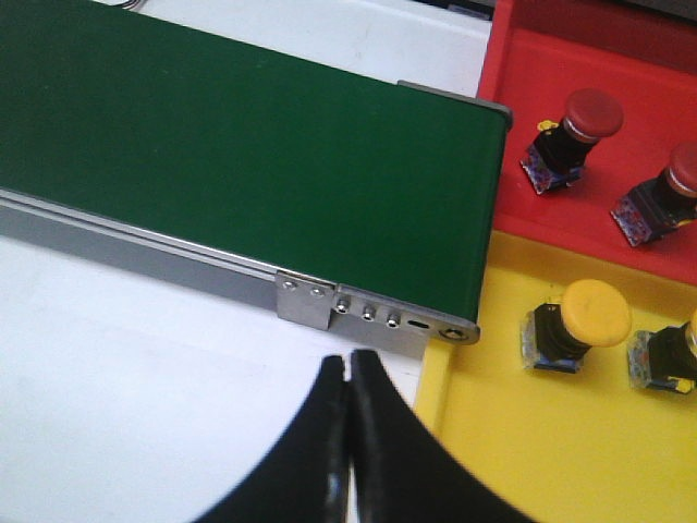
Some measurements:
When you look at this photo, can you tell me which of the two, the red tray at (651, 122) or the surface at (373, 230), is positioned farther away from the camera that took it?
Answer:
I'd go with the red tray at (651, 122).
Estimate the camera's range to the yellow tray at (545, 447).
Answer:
Around 32.3 centimetres.
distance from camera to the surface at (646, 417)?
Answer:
Depth: 33.7 centimetres.
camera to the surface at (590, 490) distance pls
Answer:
Around 31.3 centimetres.
